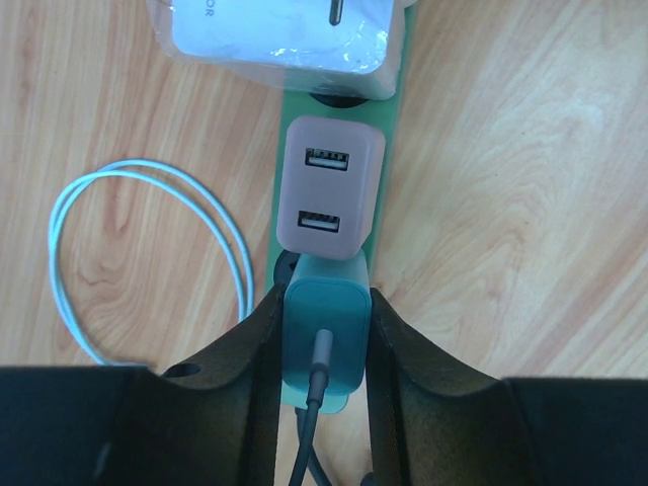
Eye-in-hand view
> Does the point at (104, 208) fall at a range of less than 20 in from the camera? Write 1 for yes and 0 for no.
1
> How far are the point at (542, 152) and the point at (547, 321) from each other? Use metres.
Somewhere around 0.07 m.
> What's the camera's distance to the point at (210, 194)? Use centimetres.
The camera is 21 cm from the point at (210, 194).
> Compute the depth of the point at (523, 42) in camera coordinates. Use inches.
The point at (523, 42) sits about 6 in away.
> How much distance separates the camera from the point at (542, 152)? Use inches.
It's roughly 6 in from the lens.
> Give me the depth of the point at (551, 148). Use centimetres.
16 cm or so.
